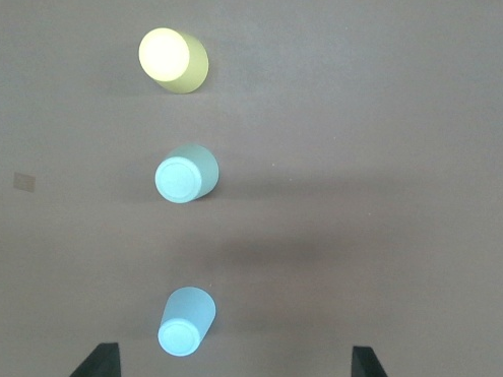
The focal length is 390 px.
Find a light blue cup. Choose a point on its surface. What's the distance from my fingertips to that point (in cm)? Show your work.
Where the fingertips would meet: pixel (239, 355), depth: about 16.4 cm
Light blue cup: pixel (189, 311), depth: about 53.1 cm
Ahead = object depth - fingertip depth = 53.1 - 16.4 = 36.7 cm
Right of the fingertips: about -9.2 cm
Down from the fingertips: about 7.5 cm
Straight-line distance = sqrt(ahead^2 + right^2 + down^2) = sqrt(36.7^2 + (-9.2)^2 + 7.5^2) = 38.6 cm
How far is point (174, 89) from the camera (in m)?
0.498
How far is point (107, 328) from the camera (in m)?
0.609
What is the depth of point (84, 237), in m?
0.573
